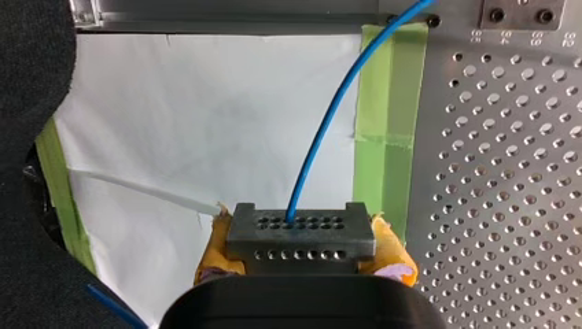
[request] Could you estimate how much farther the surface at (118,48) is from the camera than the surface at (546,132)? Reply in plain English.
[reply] My estimate is 4.4 inches.
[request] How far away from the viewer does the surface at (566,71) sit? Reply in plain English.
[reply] The surface at (566,71) sits about 11.5 inches away.
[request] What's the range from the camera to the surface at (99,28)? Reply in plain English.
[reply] The surface at (99,28) sits about 16.8 inches away.
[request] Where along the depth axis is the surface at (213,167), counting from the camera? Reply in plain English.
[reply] I'd estimate 17.5 inches.
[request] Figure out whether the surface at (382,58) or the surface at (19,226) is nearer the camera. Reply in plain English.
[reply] That would be the surface at (382,58).
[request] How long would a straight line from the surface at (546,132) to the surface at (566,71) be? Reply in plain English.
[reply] 1.8 inches or so.
